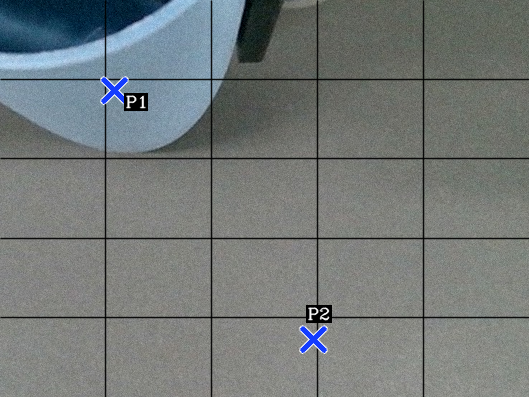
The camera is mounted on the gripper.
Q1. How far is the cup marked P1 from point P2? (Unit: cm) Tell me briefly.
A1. ~10.6 cm

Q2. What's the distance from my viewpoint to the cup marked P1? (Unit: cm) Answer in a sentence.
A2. The camera is 12.1 cm from the cup marked P1.

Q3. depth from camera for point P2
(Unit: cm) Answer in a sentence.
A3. That's 18.3 cm.

